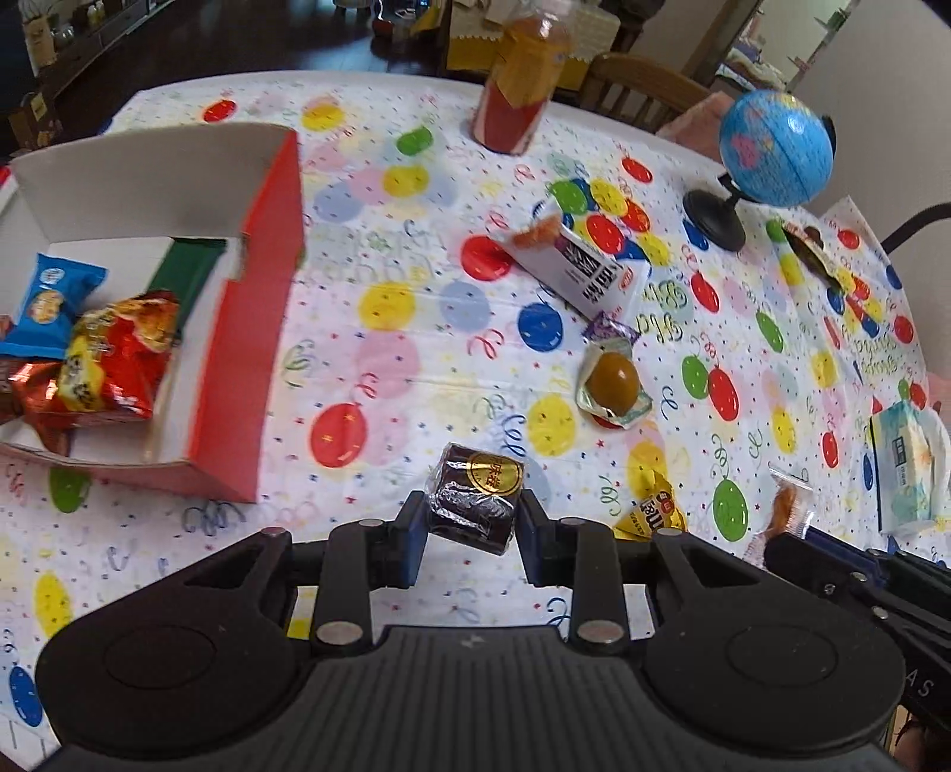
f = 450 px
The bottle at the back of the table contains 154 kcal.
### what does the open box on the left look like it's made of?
It looks like cardboard.

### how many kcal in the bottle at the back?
154 kcal

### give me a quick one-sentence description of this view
A black two-jaw gripper is at a small dark wrapped snack on a balloon-print tablecloth, with an open box of snacks, a bottle, a small globe and other packets around it.

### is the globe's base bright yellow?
No, the base is black.

